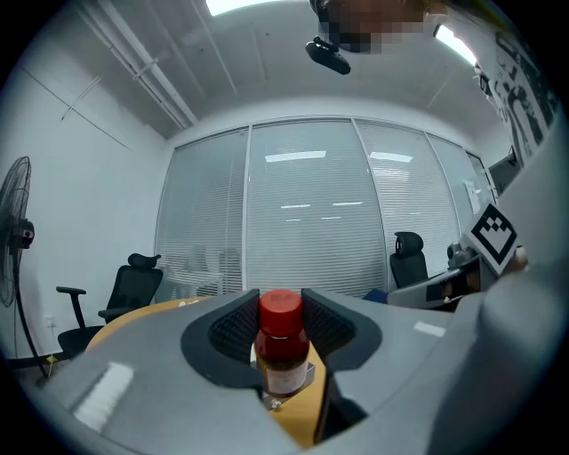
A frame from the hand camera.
What's the depth of point (321, 107) in this frame?
(A) 101.1 inches
(B) 48.0 inches
(C) 212.8 inches
Answer: (B)
Which is closer to the camera if you compare point (239, 278) and point (160, 233)?
(A) point (239, 278)
(B) point (160, 233)
Answer: (A)
From point (314, 210), how far is point (321, 107)?
(A) 23.7 inches
(B) 51.2 inches
Answer: (B)
